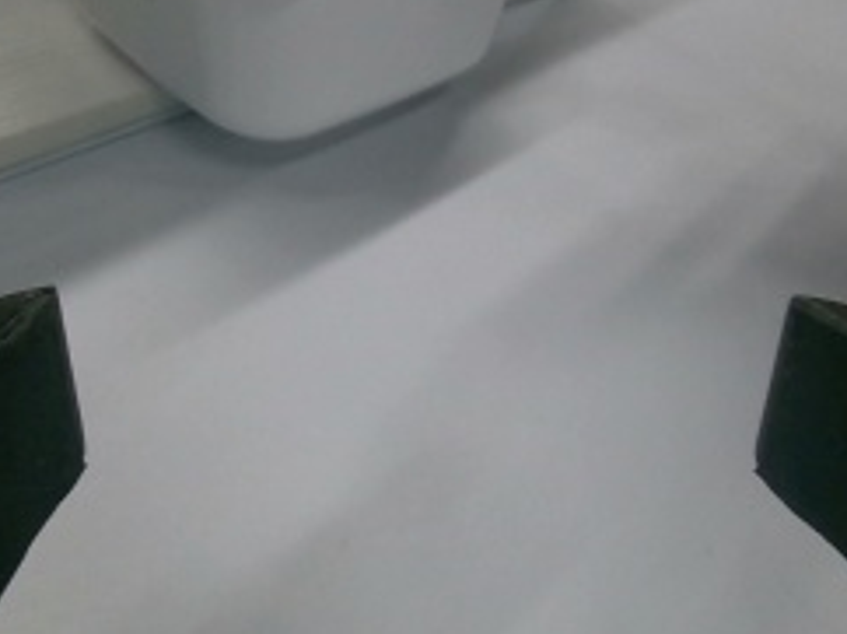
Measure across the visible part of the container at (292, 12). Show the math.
Actual size ≈ 12.4 cm
Edges: (96, 31), (491, 31)
Size in the image = 491 − 96 = 395 px
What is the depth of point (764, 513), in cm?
18.8
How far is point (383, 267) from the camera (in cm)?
22.0
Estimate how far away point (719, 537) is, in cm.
18.1
